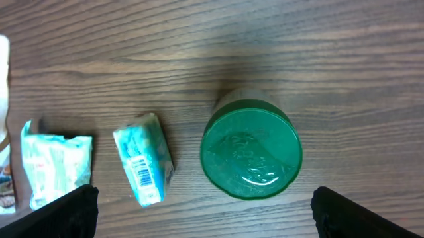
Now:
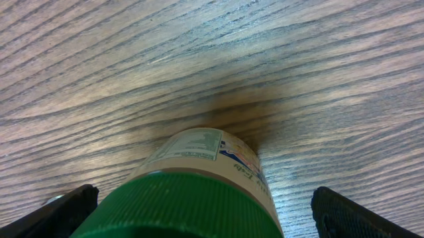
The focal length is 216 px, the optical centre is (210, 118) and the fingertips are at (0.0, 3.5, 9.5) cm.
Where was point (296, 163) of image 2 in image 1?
[300, 120]
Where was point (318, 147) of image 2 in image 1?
[315, 113]
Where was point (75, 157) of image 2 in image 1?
[166, 91]
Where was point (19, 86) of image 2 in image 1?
[142, 39]
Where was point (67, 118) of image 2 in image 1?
[167, 65]
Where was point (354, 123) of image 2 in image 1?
[338, 104]
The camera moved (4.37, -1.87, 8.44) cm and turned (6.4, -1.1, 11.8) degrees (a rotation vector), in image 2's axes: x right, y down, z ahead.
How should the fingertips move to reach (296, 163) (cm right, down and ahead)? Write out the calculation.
Same point in image 1: (300, 120)
Lens distortion: small
Corrected for the turn = (300, 120) rotated by (-6.4, 1.1, -11.8) degrees = (306, 125)
Parallax in y = 125 - 163 = -38 px
Pixels from centre = 125 - 118 = 7 px
Depth = (focal length * move down - pixels from centre * move ahead) / parallax = (216 * (-1.87) - 7 * 8.44) / (-38) = (-403.92 - 59.08) / (-38) = -463 / (-38) = 12.2 cm
Right of the camera = (x - centre x) * depth / focal length = (296 - 210) * 12.2 / 216 = 4.9 cm
Down from the camera = (y - centre y) * depth / focal length = (163 - 118) * 12.2 / 216 = 2.5 cm
Offset = (right, down, depth) - fingertips = (4.9, 2.5, 12.2) - (0.0, 3.5, 9.5) = (4.9, -1.0, 2.7) cm
Would closing now pinch that exact spot? no
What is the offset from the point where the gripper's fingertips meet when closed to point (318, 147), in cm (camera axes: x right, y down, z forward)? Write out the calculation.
Same point in image 1: (315, 113)
Lens distortion: small
Corrected for the turn = (315, 113) rotated by (-6.4, 1.1, -11.8) degrees = (319, 115)
Parallax in y = 115 - 147 = -32 px
Pixels from centre = 115 - 118 = -3 px
Depth = (focal length * move down - pixels from centre * move ahead) / parallax = (216 * (-1.87) - (-3) * 8.44) / (-32) = (-403.92 - (-25.32)) / (-32) = -378.6 / (-32) = 11.8 cm
Right of the camera = (x - centre x) * depth / focal length = (318 - 210) * 11.8 / 216 = 5.9 cm
Down from the camera = (y - centre y) * depth / focal length = (147 - 118) * 11.8 / 216 = 1.6 cm
Offset = (right, down, depth) - fingertips = (5.9, 1.6, 11.8) - (0.0, 3.5, 9.5) = (5.9, -1.9, 2.3) cm
Would closing now pinch that exact spot? no
